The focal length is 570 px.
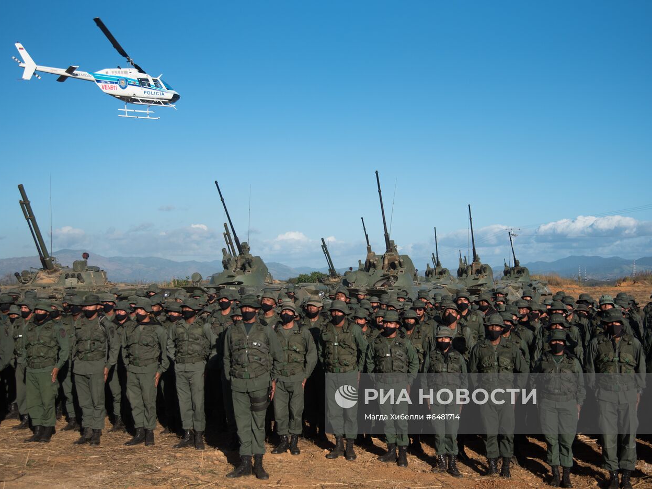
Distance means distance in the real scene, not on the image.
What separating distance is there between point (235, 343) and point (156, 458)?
2343 mm

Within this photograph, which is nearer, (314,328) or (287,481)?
(287,481)

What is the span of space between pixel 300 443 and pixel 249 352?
260 centimetres

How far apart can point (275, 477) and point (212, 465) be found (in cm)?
107

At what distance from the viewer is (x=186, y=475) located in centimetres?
772

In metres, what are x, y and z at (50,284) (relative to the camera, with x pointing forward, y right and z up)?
(19.67, -9.58, -1.40)

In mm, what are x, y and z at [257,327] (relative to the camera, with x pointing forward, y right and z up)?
(7807, -944, -1141)

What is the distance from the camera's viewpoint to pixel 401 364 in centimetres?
831

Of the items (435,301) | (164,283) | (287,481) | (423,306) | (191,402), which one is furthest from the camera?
(164,283)

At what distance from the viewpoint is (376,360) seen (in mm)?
8485

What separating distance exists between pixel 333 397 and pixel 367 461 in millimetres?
1060

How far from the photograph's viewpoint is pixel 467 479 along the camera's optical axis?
7822 mm

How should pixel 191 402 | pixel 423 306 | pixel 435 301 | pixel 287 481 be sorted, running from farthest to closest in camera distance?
pixel 435 301 → pixel 423 306 → pixel 191 402 → pixel 287 481

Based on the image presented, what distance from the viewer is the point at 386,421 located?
8.25 metres

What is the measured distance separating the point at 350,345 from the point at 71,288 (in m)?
14.0

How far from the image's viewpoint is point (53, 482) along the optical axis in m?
7.29

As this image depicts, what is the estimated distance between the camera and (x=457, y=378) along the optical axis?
26.4 feet

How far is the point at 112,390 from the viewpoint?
1003cm

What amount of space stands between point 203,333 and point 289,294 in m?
6.59

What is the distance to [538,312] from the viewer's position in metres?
11.0

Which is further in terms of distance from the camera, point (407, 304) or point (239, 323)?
point (407, 304)

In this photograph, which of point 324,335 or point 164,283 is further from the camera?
point 164,283

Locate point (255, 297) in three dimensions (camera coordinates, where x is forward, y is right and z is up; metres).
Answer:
(8.65, -1.07, -0.82)
